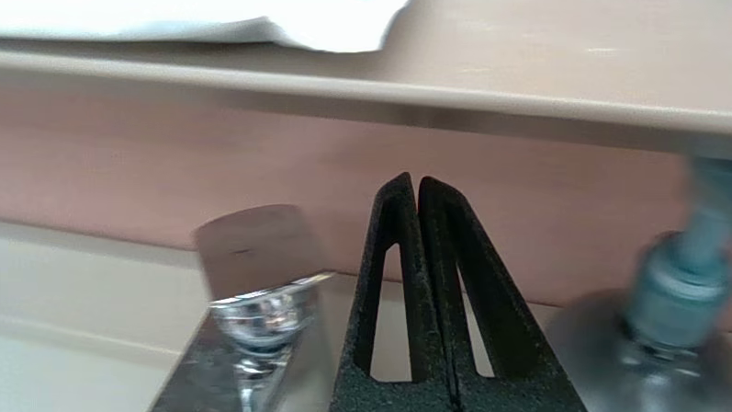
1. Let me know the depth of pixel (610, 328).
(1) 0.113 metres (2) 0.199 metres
(2)
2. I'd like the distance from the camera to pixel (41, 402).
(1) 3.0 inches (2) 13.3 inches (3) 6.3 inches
(2)
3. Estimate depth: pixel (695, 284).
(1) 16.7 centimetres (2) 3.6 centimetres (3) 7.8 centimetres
(1)
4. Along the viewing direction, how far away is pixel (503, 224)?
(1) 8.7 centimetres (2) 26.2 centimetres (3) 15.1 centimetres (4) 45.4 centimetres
(2)
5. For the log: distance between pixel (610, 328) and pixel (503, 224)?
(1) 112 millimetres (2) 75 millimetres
(2)
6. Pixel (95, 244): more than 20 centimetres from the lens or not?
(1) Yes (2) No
(1)
